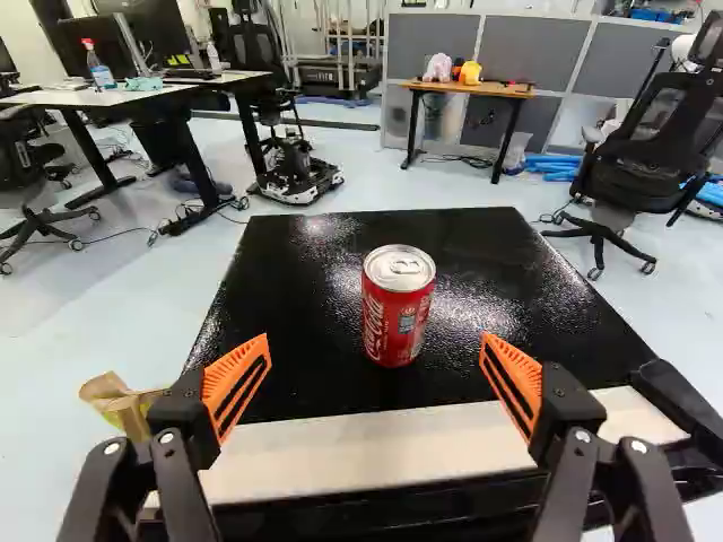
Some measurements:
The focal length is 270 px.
(1) In the real world, how wide is the red drink can at pixel (395, 311) in mm?
Solution: 55 mm
(2) At what distance from the camera does the red drink can at pixel (395, 311) appear in mm?
Solution: 204 mm
(3) Please tell me how long the red drink can at pixel (395, 311) is. Measure in mm.
Solution: 112 mm
